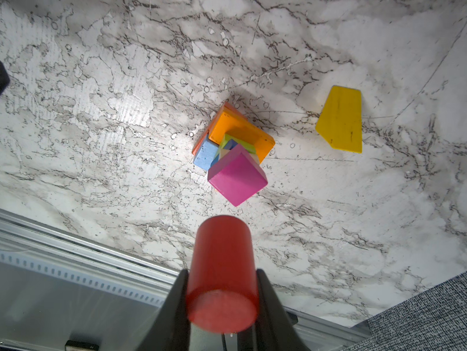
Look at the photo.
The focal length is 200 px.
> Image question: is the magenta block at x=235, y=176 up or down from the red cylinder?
up
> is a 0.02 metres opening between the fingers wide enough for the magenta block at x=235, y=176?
No.
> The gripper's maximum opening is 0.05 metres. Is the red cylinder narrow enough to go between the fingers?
Yes.
